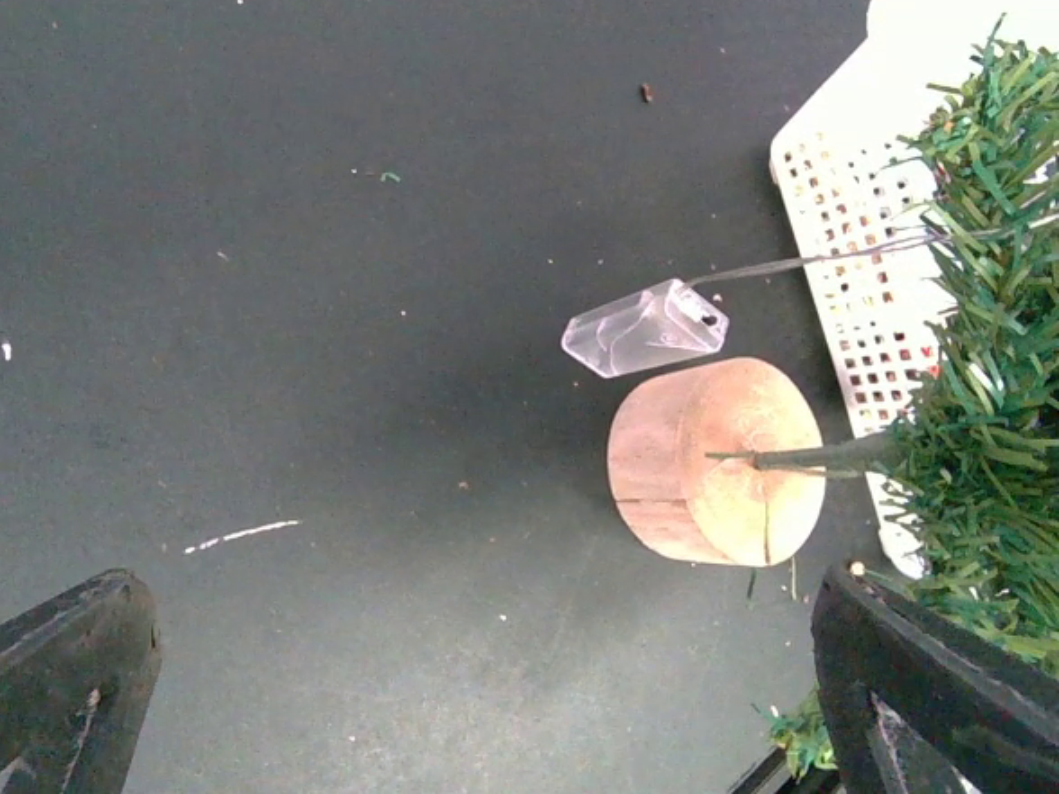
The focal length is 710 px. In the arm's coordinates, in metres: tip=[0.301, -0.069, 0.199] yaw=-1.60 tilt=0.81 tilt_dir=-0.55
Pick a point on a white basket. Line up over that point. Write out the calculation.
White basket: pixel (852, 200)
Where the gripper would land: (255, 558)
Offset right in the image ~ 0.280 m
Offset up in the image ~ 0.182 m
Image right, in the arm's axes = (cos(yaw), sin(yaw)) = (cos(-1.60), sin(-1.60)) = (-0.029, -1.000)
Image up, in the arm's axes = (-sin(yaw), cos(yaw)) = (1.000, -0.029)
Move = offset right * image right + offset up * image up = 0.280 * (-0.029, -1.000) + 0.182 * (1.000, -0.029) = (0.174, -0.285) m
Goal = tip + move = (0.301, -0.069) + (0.174, -0.285) = (0.475, -0.354) m
Length of the move = sqrt(0.174**2 + (-0.285)**2) = 0.334 m
Lined up to begin with (within 0.02 m)? 0.334 >= 0.02, so no
